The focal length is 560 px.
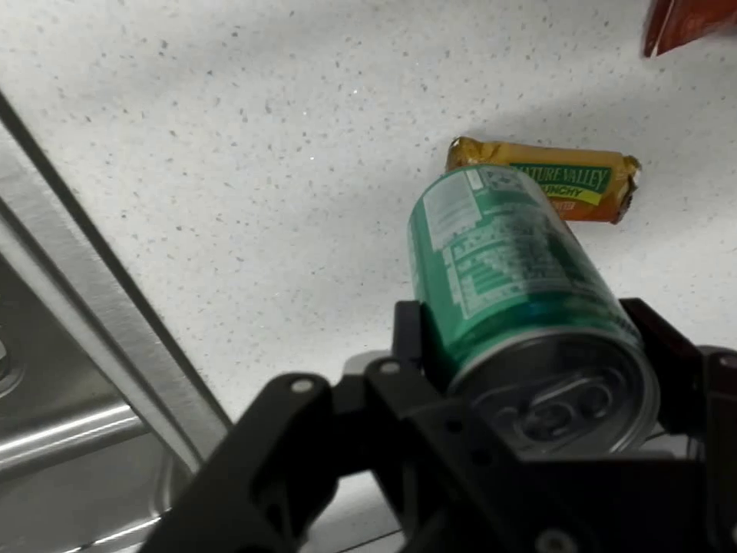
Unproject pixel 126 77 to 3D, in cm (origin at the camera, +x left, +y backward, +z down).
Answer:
(11.3, -27.6, -9.4)

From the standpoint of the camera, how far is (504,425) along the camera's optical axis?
13.7cm

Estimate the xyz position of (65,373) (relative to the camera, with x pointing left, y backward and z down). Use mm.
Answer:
(194, -382, 63)

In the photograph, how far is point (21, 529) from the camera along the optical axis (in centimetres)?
46.4

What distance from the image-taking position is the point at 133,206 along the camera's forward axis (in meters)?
0.315

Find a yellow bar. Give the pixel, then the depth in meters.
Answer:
(580, 182), 0.317 meters

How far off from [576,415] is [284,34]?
0.728 ft

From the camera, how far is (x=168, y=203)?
31.6 centimetres

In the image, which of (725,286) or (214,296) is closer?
(214,296)

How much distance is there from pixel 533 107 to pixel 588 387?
0.220 m

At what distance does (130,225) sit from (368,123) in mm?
142

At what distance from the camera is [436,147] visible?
12.51 inches

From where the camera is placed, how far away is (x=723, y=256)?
40.5 centimetres

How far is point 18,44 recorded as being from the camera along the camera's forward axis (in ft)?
0.862

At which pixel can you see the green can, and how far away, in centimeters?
[515, 260], 15.0 centimeters

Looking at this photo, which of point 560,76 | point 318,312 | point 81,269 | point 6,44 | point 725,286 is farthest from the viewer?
point 725,286

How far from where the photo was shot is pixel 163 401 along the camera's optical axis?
0.400 m

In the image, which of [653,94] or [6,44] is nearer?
[6,44]

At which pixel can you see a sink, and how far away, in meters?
[51, 230], 0.317 meters

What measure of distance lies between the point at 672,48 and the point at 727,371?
0.244 metres
